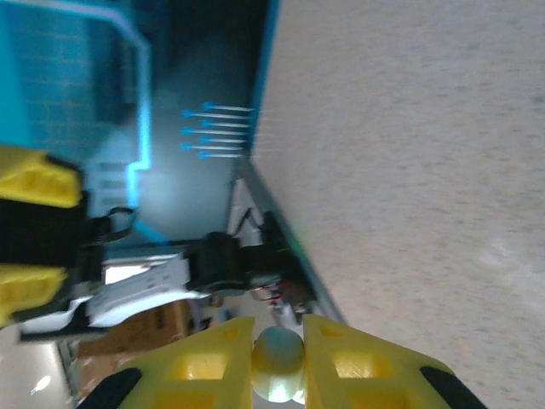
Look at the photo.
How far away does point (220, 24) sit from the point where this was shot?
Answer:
Depth: 602mm.
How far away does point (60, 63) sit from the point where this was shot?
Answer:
Depth: 560mm.
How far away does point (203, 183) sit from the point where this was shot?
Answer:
Depth: 783mm.
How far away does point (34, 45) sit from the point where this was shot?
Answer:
Depth: 534mm.
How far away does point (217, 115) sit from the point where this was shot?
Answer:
Depth: 700mm.
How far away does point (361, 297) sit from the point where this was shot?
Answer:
Depth: 360mm.
